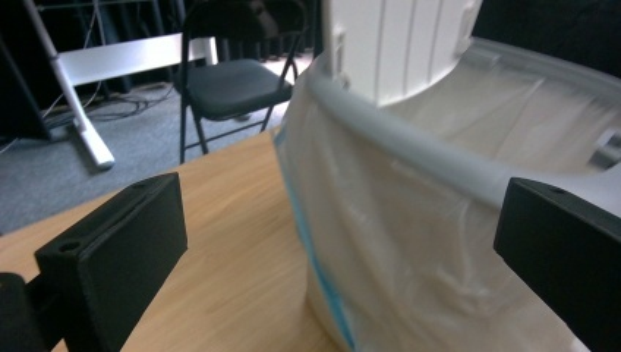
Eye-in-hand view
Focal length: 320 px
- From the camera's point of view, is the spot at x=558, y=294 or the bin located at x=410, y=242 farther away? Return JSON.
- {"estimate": "bin located at x=410, y=242"}
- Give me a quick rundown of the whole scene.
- A wrist or gripper camera looks over a wood-look tabletop, with black gripper fingers at the left and right edges. A white bin with a translucent liner fills much of the right side. Behind the table there's a black folding chair on grey carpet, plus a white metal stand and some loose cables.
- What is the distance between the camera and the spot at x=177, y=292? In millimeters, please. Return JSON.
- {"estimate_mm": 342}
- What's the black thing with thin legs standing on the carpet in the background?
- It's a black folding chair.
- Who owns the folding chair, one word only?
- Unknown
